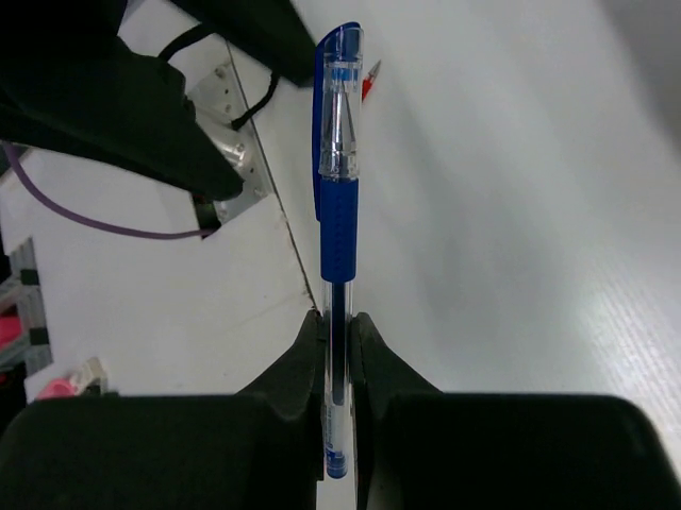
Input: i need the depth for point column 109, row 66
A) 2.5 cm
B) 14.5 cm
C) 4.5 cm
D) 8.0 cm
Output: B) 14.5 cm
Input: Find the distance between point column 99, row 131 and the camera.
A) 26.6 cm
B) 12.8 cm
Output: B) 12.8 cm
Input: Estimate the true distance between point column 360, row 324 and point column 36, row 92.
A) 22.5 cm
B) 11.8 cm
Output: B) 11.8 cm
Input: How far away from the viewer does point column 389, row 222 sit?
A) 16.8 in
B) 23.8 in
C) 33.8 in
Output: A) 16.8 in
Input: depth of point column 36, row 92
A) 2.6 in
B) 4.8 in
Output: B) 4.8 in
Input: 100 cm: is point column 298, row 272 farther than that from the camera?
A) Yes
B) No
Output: B) No
